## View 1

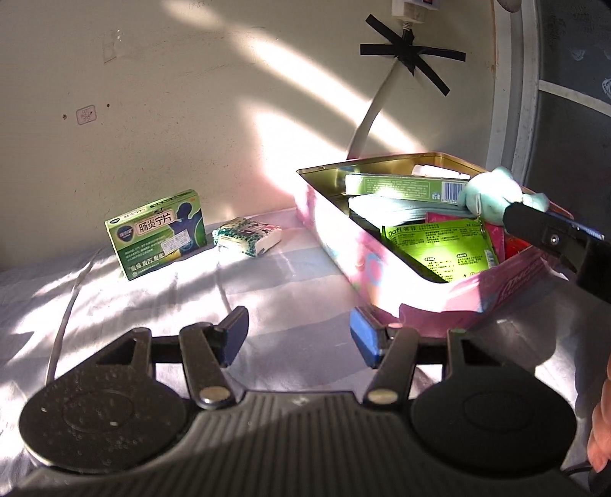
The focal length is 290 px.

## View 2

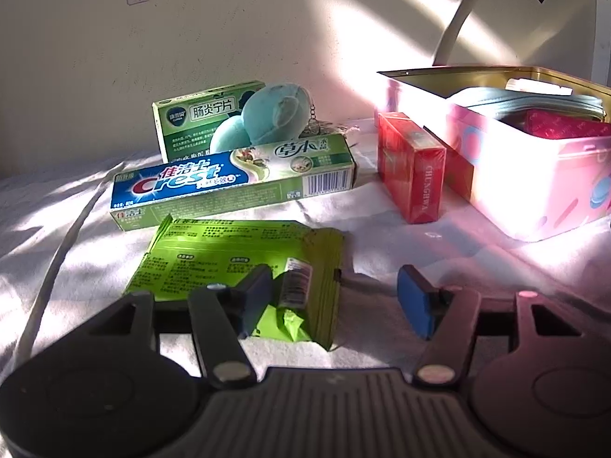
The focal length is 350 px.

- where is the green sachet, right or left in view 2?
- Left
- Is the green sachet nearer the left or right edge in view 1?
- Right
